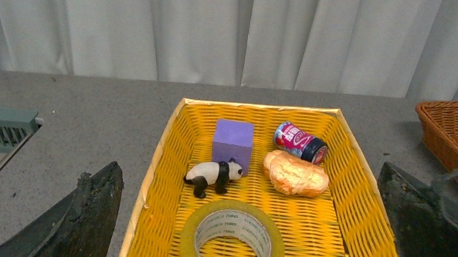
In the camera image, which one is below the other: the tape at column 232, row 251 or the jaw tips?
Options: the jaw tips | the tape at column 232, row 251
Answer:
the tape at column 232, row 251
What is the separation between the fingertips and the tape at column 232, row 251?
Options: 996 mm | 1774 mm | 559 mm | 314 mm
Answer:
314 mm
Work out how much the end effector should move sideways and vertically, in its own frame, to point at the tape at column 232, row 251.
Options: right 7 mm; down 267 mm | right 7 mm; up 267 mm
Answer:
right 7 mm; down 267 mm
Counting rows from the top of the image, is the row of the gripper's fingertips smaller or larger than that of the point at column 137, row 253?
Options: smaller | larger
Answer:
smaller
